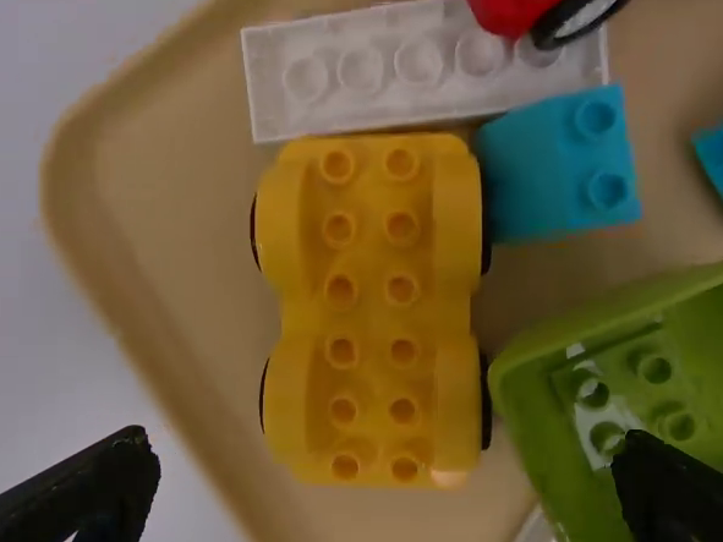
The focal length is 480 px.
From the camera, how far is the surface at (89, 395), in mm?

about 168 mm

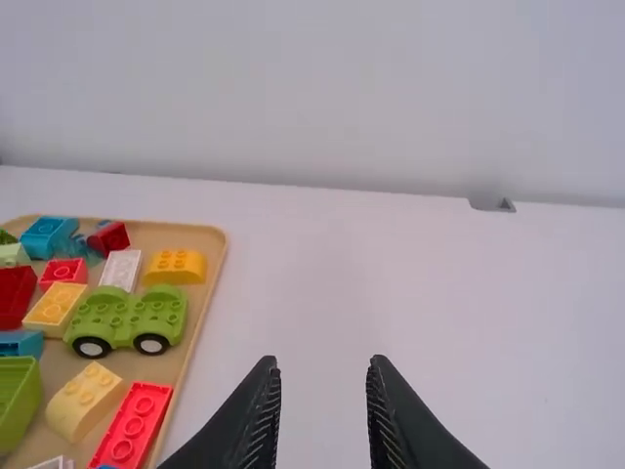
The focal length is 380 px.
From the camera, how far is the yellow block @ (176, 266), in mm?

about 390 mm

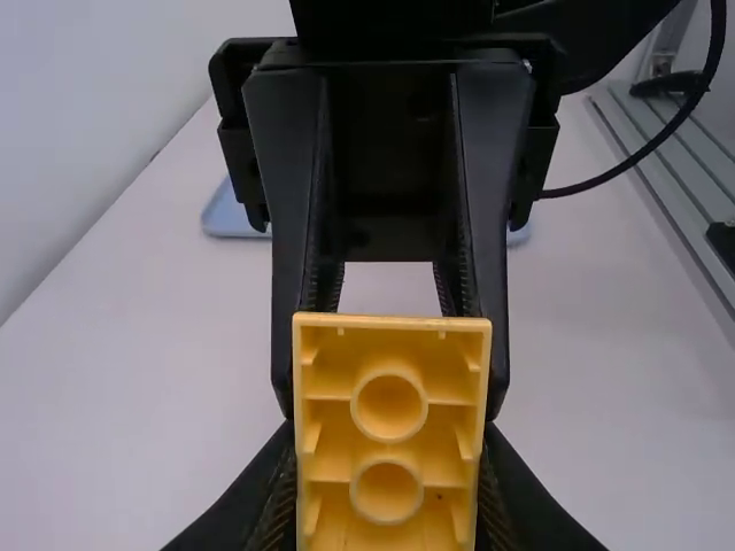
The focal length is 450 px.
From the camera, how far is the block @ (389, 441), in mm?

about 76 mm

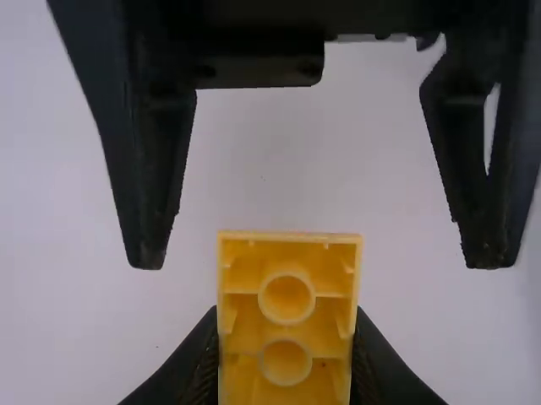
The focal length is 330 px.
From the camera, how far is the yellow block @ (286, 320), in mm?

about 70 mm

